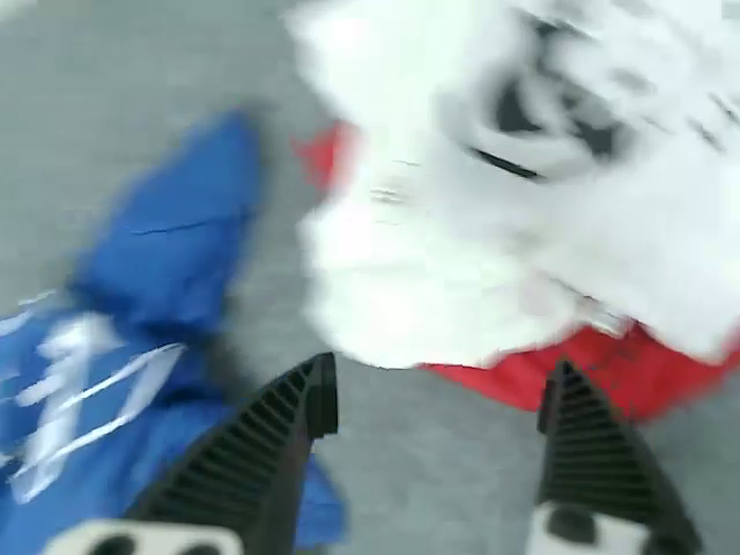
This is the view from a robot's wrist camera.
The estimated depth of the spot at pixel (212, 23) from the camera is 13 in.
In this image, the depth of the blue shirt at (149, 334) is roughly 11 in.
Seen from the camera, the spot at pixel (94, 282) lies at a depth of 12 in.
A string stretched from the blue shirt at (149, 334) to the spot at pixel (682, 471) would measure 11 in.
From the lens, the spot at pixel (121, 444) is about 10 in away.
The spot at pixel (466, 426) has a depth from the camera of 11 in.
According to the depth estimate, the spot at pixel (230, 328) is 12 in from the camera.
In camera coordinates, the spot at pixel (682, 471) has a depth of 10 in.
